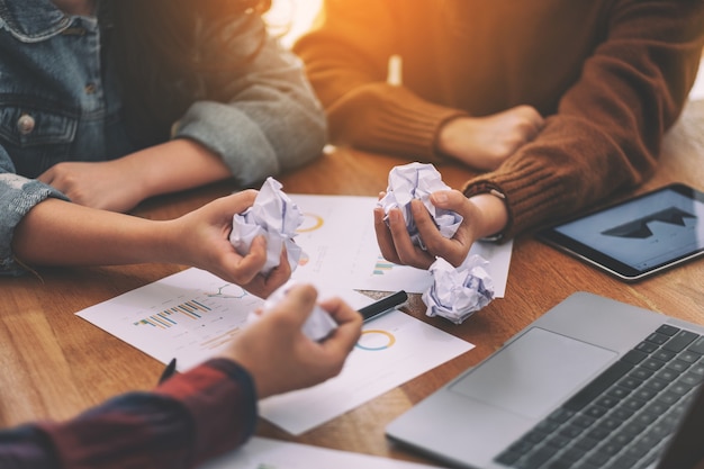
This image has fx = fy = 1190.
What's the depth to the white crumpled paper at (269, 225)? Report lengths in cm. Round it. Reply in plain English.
The depth is 95 cm.
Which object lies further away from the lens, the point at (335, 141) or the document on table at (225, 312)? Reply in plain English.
Looks like the point at (335, 141).
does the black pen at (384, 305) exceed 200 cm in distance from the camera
No.
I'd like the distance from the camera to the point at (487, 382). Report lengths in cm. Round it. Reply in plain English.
88 cm from the camera.
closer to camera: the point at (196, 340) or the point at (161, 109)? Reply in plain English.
The nearer one is the point at (196, 340).
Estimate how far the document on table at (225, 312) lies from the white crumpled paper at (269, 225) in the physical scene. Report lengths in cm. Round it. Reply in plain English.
They're about 9 cm apart.
